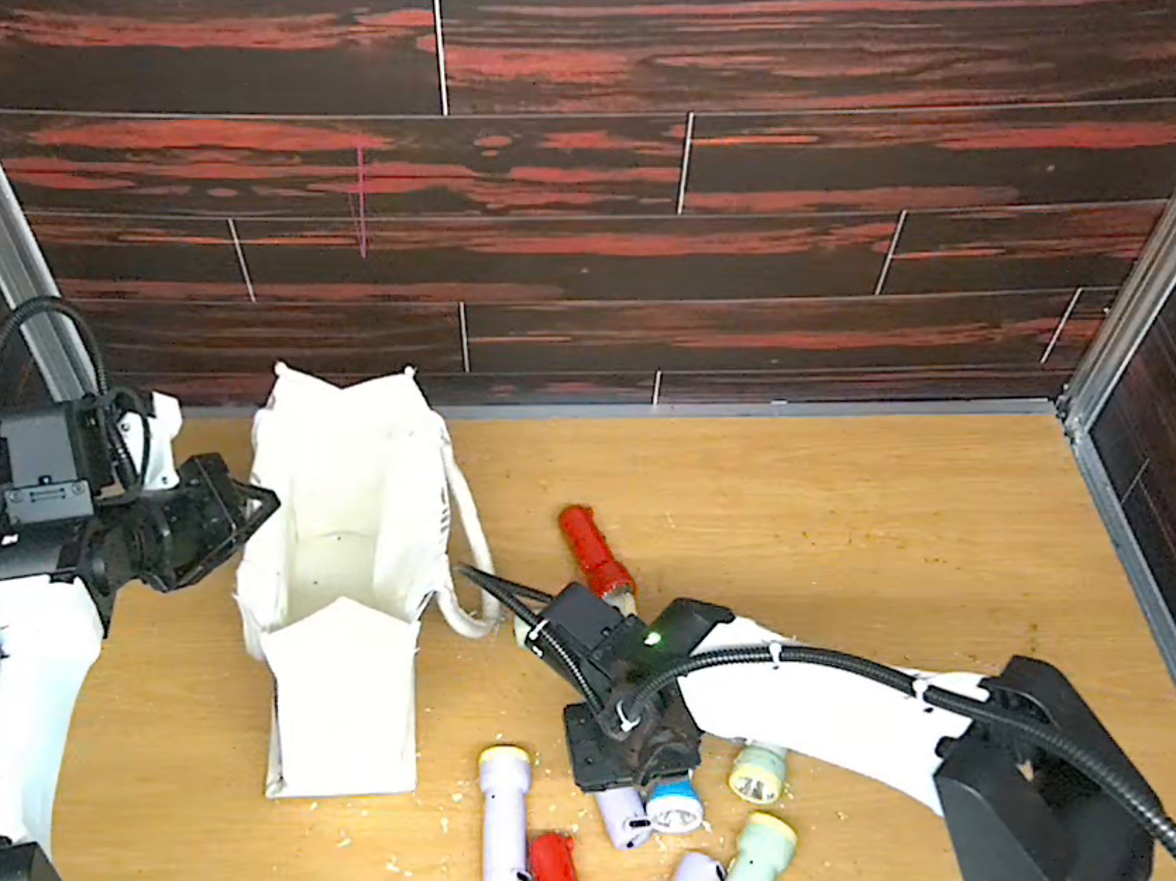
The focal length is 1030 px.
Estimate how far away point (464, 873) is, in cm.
88.5
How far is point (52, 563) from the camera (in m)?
0.574
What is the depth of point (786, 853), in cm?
86.2
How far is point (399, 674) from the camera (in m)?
0.761
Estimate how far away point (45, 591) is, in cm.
56.5
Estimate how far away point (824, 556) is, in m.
1.084
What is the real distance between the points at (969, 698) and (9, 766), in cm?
45.6
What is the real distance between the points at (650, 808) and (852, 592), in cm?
33.8
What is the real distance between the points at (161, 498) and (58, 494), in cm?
10.5
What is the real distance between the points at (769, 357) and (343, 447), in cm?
55.3
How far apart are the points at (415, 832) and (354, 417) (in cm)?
36.5
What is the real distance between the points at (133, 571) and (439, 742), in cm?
36.8
